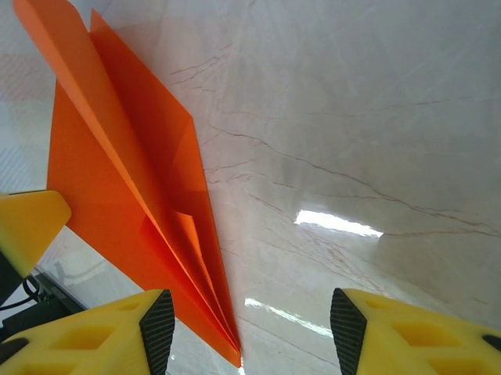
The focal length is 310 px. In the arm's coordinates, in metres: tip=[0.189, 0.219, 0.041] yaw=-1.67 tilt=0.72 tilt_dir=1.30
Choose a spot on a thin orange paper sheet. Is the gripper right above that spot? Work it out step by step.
Thin orange paper sheet: pixel (126, 169)
Where the gripper would land: (309, 257)
Gap right in the image: about -0.074 m
Gap up in the image: about 0.028 m
Image right, in the arm's axes = (cos(yaw), sin(yaw)) = (cos(-1.67), sin(-1.67)) = (-0.099, -0.995)
Image up, in the arm's axes = (-sin(yaw), cos(yaw)) = (0.995, -0.099)
Move = gap right * image right + gap up * image up = -0.074 * (-0.099, -0.995) + 0.028 * (0.995, -0.099) = (0.035, 0.071) m
New position = tip + move = (0.189, 0.219) + (0.035, 0.071) = (0.224, 0.290) m
Distance to move = sqrt(0.035^2 + 0.071^2) = 0.079 m
Lined up (within 0.02 m)? 0.079 >= 0.02, so no
